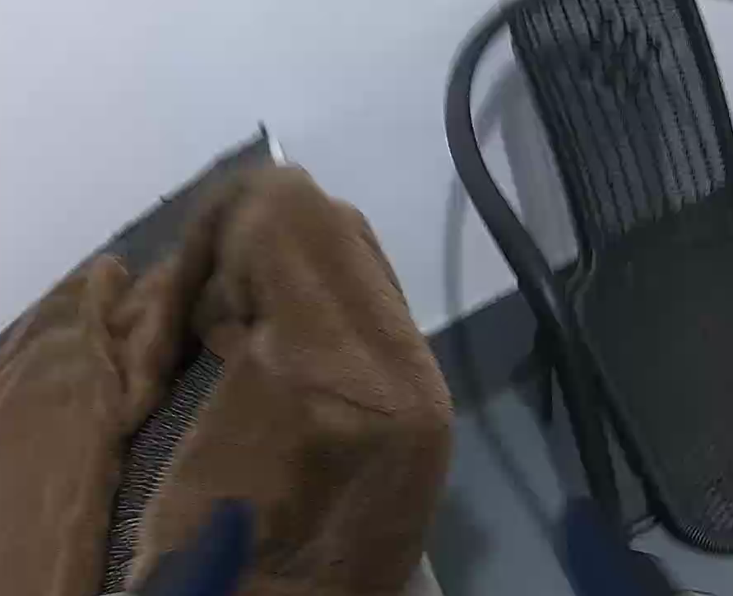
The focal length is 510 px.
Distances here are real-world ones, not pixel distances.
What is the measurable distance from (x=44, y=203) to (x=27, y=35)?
224 mm

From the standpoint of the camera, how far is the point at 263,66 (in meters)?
0.511

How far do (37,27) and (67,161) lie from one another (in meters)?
0.180

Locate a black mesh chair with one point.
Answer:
[726, 323]

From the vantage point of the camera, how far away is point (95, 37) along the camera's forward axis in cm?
45.4

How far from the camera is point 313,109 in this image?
548 mm

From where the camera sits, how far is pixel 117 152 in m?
0.550

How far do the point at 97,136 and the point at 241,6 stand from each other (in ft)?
0.755

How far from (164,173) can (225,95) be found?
0.123m

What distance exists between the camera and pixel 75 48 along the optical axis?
45.7 centimetres

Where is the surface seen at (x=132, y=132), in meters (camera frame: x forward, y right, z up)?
(0.539, -0.278, 0.202)

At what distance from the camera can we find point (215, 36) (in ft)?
1.577

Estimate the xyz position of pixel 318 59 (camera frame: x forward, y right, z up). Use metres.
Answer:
(0.512, -0.055, 0.262)

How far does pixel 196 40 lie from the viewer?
1.577 ft

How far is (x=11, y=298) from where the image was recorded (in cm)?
61.0
